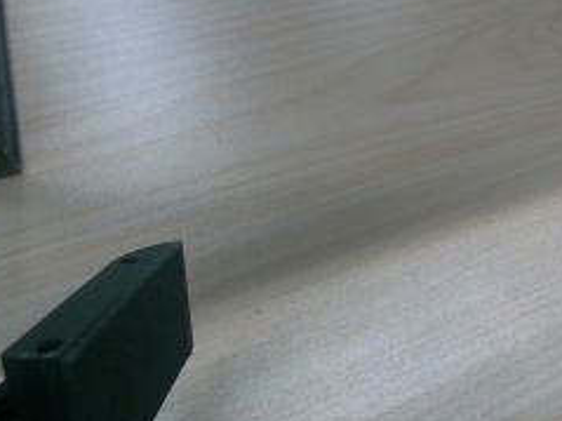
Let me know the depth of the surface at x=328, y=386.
Around 184 mm.
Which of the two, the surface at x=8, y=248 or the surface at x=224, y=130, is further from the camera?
The surface at x=224, y=130.
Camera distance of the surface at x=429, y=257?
Around 217 mm.
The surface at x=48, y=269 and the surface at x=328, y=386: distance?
Around 121 mm.
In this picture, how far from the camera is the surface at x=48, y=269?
Around 217 mm.
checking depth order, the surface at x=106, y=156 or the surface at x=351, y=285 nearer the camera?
The surface at x=351, y=285.
